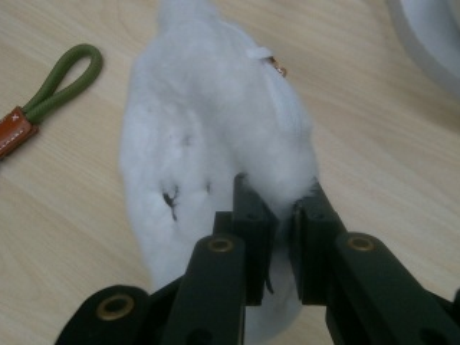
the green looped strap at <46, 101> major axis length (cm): 7
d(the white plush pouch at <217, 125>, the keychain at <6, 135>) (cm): 18
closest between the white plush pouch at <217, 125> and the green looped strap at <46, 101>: white plush pouch
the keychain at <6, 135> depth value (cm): 21
